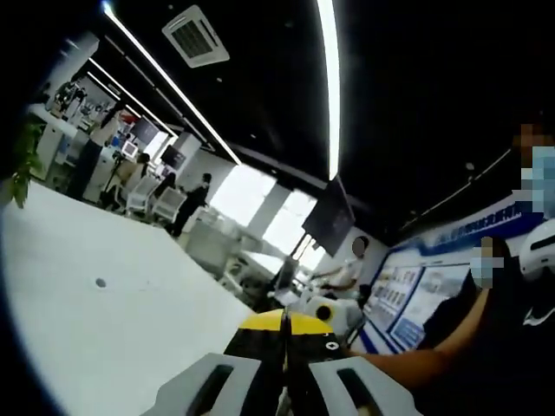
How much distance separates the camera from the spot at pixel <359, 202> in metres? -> 3.95 metres
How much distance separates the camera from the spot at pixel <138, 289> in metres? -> 0.44 metres
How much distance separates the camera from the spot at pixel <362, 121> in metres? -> 1.99 metres
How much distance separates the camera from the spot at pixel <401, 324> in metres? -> 1.73 metres
